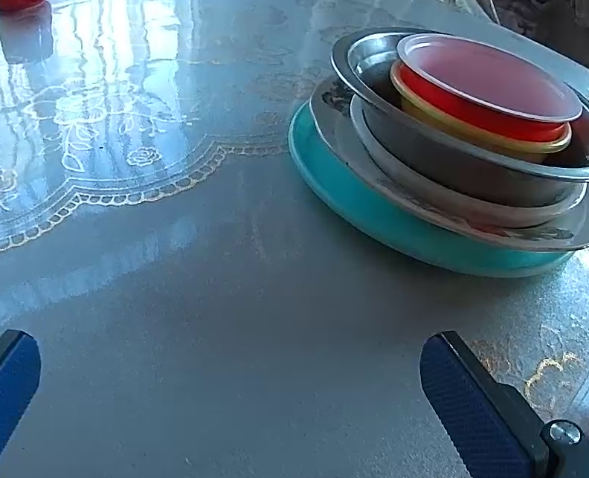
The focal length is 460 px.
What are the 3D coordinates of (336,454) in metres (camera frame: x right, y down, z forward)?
(0.017, 0.077, 0.150)

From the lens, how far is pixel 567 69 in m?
0.510

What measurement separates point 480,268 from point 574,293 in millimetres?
73

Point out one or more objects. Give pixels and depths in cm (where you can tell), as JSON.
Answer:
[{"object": "teal plate", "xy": [381, 215], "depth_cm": 21.9}, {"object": "red bowl", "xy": [486, 92]}, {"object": "glossy table", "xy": [158, 288], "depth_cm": 19.4}, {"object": "yellow bowl", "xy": [478, 137]}]

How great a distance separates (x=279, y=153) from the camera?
11.05 inches

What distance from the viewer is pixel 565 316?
20.6 centimetres

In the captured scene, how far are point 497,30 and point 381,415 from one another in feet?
2.050

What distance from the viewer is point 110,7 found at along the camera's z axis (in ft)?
1.656

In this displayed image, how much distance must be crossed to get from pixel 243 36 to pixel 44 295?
1.165 feet

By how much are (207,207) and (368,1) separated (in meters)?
0.520

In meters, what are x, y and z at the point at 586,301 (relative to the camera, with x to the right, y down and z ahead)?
(0.164, 0.038, 0.215)

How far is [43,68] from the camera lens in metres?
0.355

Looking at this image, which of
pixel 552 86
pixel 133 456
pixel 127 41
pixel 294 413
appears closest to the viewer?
pixel 133 456

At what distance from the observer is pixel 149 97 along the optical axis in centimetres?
32.1

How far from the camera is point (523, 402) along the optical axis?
83 millimetres

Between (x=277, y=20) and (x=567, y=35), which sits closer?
(x=277, y=20)

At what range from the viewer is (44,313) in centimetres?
17.4

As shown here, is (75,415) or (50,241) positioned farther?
(50,241)
